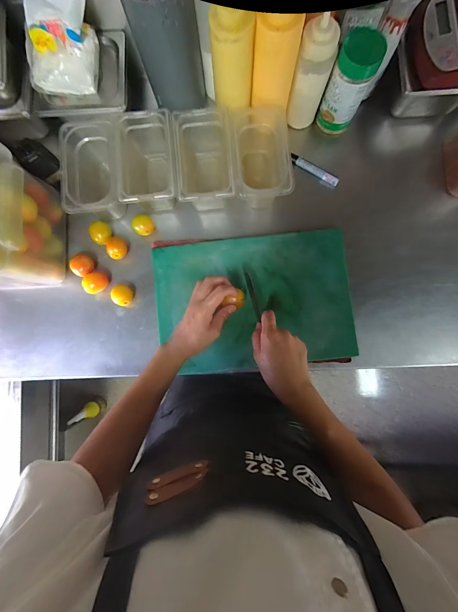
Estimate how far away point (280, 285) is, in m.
0.541
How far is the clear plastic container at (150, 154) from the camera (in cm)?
54.9
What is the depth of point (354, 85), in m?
0.488
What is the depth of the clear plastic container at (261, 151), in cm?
55.1
